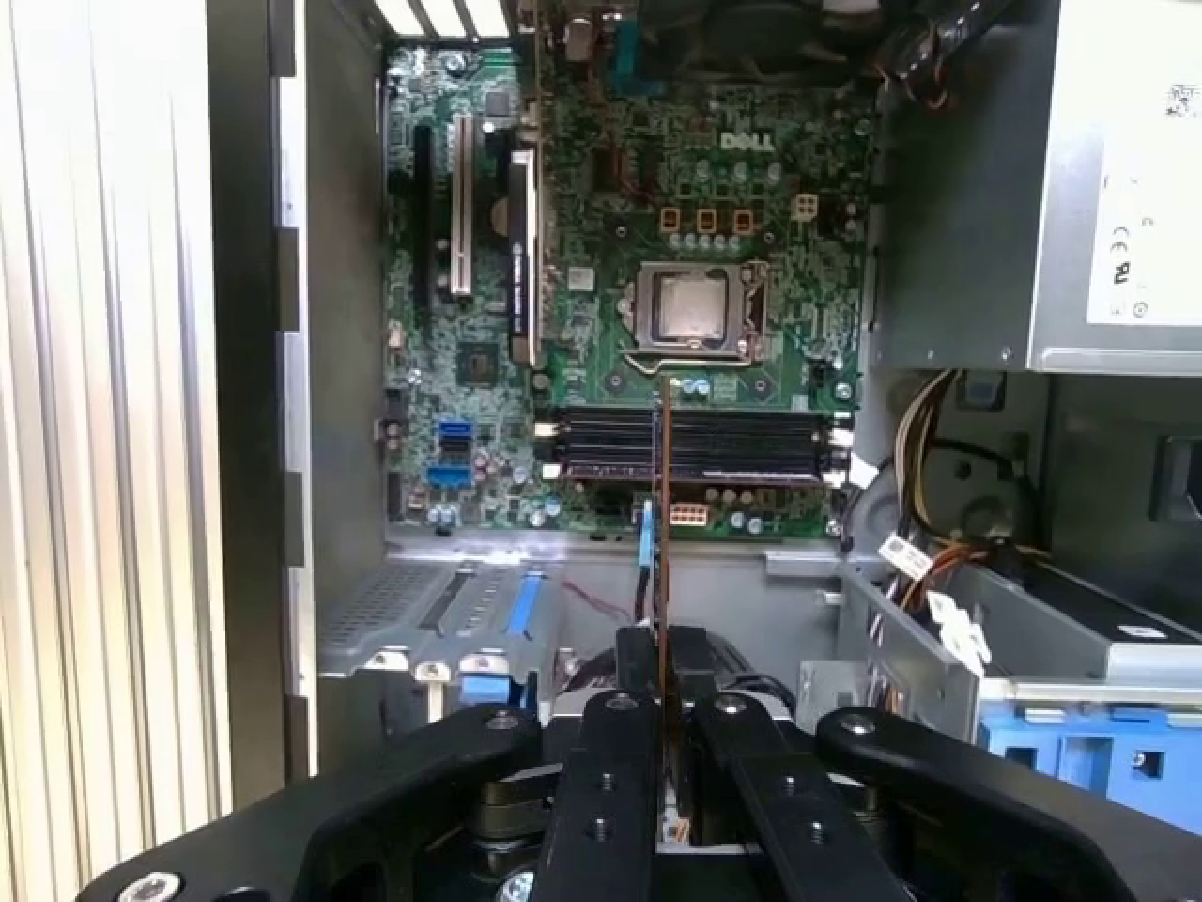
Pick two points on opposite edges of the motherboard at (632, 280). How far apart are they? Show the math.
Real size: about 24.2 cm
Opposite edges: (389, 273), (860, 288)
Size in pixels = sqrt((860 - 389)^2 + (288 - 273)^2) = 471 px
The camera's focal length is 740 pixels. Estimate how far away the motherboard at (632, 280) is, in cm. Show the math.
Distance = focal length * real size / size in pixels = 740 * 24.2 / 471 = 38.0 cm
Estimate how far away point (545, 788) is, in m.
0.113
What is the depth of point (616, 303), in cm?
38.2
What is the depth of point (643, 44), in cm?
28.7
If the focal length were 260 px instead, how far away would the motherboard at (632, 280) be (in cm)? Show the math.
Distance = focal length * real size / size in pixels = 260 * 24.2 / 471 = 13.4 cm
